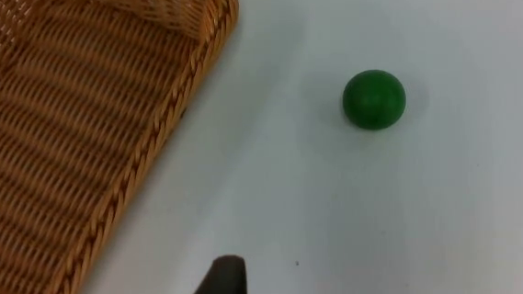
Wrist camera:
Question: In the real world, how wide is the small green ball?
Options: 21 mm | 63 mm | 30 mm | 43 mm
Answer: 43 mm

